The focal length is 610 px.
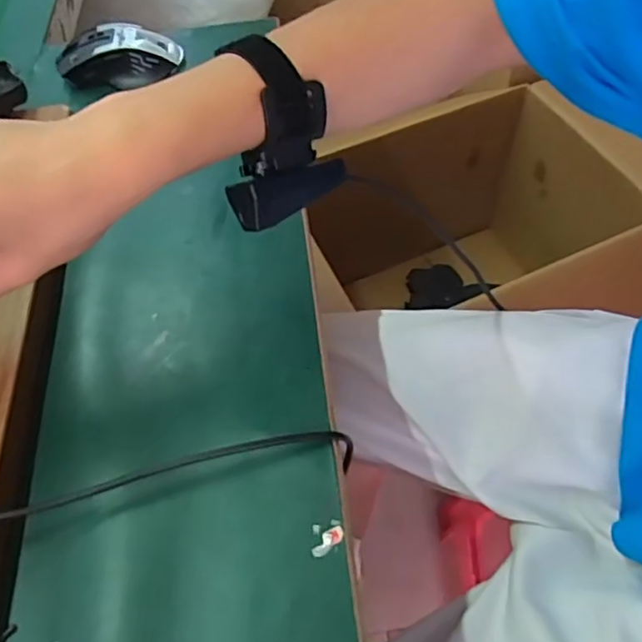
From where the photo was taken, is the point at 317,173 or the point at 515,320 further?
the point at 515,320

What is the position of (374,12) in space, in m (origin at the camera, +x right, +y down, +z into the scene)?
(0.029, -0.168, 0.319)

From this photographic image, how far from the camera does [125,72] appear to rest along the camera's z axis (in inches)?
21.80

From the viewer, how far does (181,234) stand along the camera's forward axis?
0.47m

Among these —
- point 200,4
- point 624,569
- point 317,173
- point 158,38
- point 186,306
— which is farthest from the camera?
point 200,4

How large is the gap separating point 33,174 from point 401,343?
325mm

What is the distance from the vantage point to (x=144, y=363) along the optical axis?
1.307ft

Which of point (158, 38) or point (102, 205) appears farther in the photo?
point (158, 38)

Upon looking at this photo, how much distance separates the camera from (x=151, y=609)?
318 millimetres

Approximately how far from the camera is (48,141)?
0.910 feet

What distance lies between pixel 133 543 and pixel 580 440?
33.4 centimetres

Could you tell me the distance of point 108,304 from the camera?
1.380 ft

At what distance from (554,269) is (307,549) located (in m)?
0.66

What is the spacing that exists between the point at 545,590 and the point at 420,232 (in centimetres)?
98.5

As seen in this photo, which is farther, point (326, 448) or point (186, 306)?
point (186, 306)

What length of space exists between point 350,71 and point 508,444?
0.31 meters

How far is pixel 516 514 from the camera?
1.658 feet

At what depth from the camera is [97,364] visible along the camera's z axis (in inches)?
15.58

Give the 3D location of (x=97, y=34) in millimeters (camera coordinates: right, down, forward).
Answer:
(-213, -273, 560)

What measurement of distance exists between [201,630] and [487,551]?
59.8 centimetres

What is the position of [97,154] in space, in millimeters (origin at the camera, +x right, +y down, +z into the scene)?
(-106, -79, 284)

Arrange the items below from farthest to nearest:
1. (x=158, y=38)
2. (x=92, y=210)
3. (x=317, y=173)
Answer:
(x=158, y=38)
(x=317, y=173)
(x=92, y=210)

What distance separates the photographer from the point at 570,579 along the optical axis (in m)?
0.47
